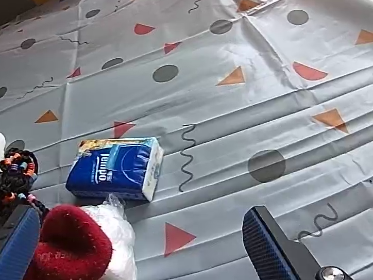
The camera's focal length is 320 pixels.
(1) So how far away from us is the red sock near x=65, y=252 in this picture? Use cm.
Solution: Approximately 17.2 cm.
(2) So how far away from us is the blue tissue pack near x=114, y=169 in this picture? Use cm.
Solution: Approximately 25.7 cm.
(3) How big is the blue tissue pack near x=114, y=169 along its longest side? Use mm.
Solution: close to 77 mm
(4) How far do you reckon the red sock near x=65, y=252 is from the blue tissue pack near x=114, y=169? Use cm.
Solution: Roughly 9.6 cm.
